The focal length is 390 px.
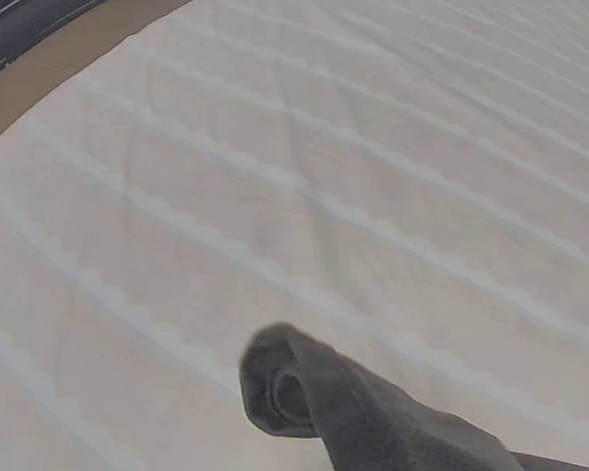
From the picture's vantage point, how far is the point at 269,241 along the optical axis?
30.8 cm

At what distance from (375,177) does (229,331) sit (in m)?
0.176

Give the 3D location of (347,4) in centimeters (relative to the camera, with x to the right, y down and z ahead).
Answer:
(5.3, -34.1, 56.3)

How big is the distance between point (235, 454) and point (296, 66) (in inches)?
15.43

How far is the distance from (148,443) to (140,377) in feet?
0.139

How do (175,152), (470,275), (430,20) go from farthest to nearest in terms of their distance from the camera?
1. (430,20)
2. (175,152)
3. (470,275)

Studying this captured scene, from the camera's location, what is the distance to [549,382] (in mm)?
218

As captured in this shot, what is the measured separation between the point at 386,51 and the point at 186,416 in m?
0.445

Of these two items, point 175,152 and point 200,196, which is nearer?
point 200,196

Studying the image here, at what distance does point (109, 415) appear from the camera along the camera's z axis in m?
0.240

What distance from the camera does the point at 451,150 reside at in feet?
1.187

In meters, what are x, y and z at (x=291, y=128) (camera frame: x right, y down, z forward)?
(-0.006, -0.099, 0.386)

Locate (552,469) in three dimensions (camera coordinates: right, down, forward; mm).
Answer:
(146, 139, 170)

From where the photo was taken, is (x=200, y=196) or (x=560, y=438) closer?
(x=560, y=438)

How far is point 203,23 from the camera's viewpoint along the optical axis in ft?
1.747

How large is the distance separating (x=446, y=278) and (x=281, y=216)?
0.446 feet

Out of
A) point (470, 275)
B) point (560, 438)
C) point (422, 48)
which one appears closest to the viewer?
point (560, 438)

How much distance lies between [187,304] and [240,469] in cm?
11.6

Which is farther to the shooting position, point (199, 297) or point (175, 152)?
point (175, 152)

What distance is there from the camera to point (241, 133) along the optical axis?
1.262ft

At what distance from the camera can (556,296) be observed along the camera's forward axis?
0.259 meters

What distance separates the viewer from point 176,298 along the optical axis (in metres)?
0.285

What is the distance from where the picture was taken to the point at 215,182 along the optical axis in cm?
34.9
